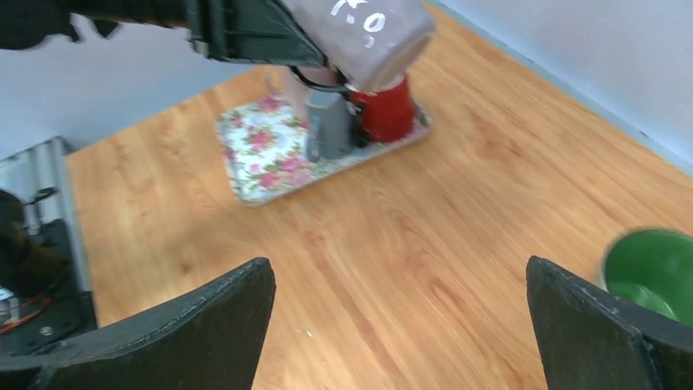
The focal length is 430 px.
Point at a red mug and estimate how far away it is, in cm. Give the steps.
Position in the image: (388, 112)
Endpoints: (361, 121), (412, 103)
Size in pixels = √((412 - 361)² + (121 - 103)²) = 54 px
True size ≈ 7.7 cm
Depth = focal length · true size / size in pixels = 430 · 7.7 / 54 = 61.3 cm
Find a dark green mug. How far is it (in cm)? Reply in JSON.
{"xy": [663, 271], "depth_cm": 39.4}
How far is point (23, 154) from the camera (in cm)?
71.2
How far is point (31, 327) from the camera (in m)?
0.51
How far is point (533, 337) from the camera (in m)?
0.44
